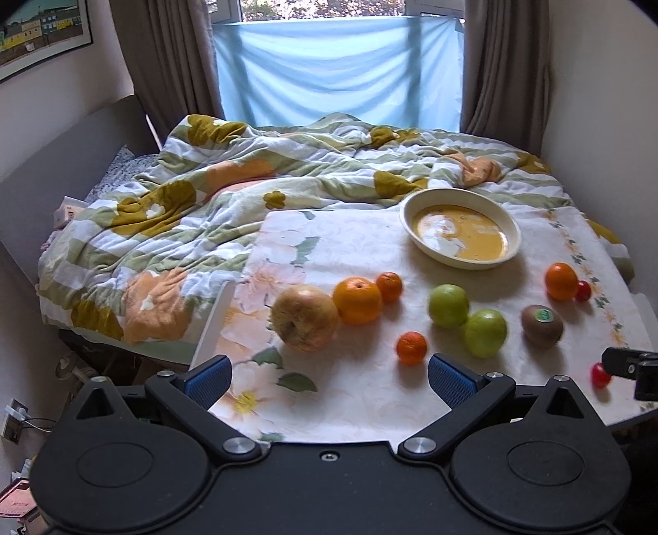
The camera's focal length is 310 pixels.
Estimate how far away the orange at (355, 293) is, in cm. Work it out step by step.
True span ≈ 5.4 cm
Opposite edges: (348, 277), (367, 322)
Apparent span = √((367 − 348)² + (322 − 277)²) = 49 px
Distance from the camera = focal length × true span / apparent span = 310 × 5.4 / 49 = 34.2 cm
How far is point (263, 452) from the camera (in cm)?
6.1
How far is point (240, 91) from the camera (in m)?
1.371
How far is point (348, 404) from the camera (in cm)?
29.1
